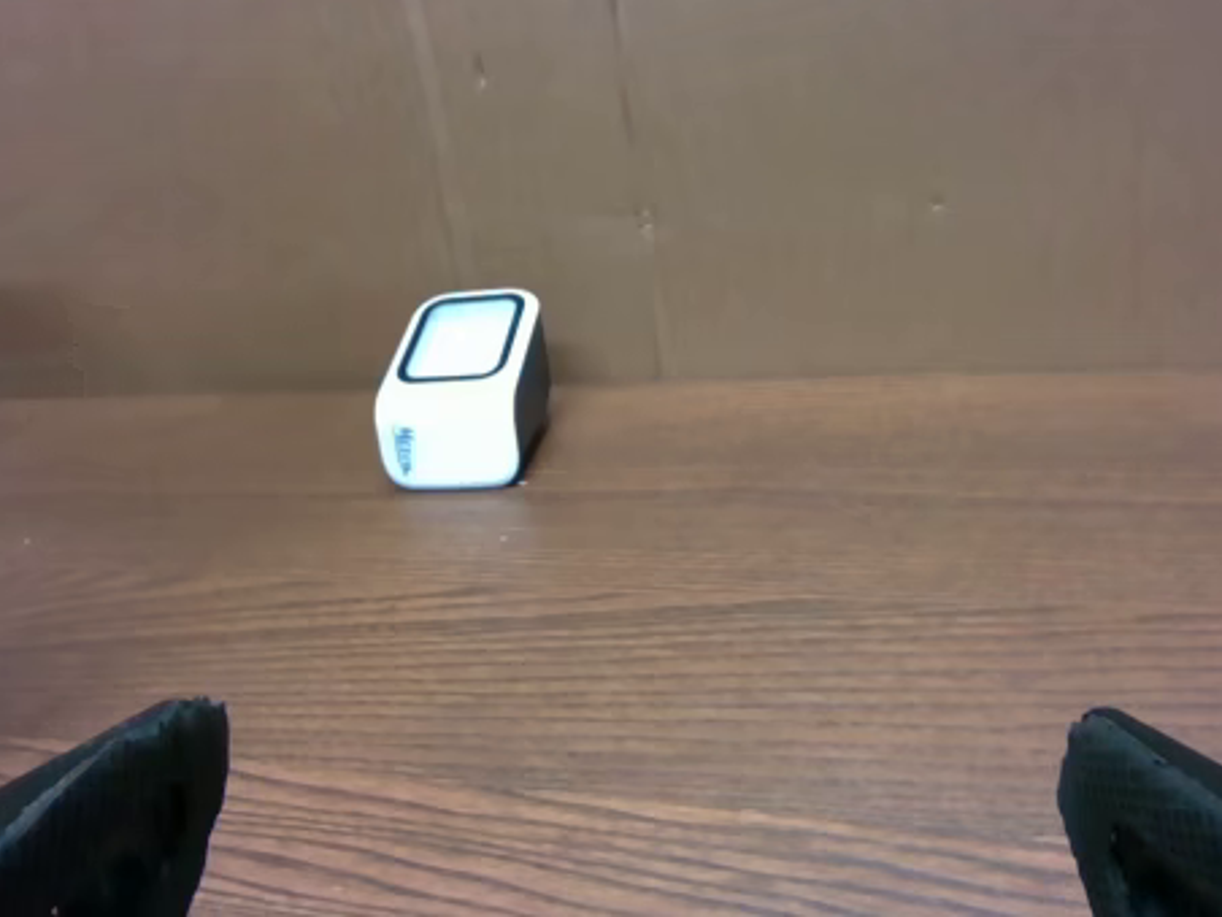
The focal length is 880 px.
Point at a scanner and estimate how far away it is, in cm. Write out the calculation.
Pixel: (460, 390)
Edges: (377, 390), (550, 390)
Size in pixels = 550 - 377 = 173 px
Physical size: about 11.0 cm
Distance from the camera = focal length * physical size / size in pixels = 880 * 11.0 / 173 = 56.0 cm
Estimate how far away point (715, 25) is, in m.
0.54
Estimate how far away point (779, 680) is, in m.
0.36
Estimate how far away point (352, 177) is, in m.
0.65
